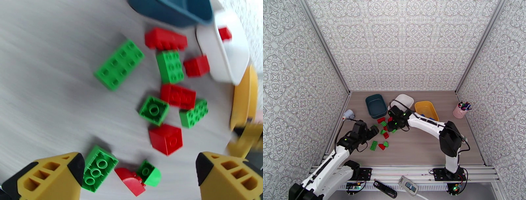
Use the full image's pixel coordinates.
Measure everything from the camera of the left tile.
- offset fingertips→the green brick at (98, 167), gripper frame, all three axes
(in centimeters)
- 4.9 centimeters left; 6.7 centimeters down; 3.8 centimeters forward
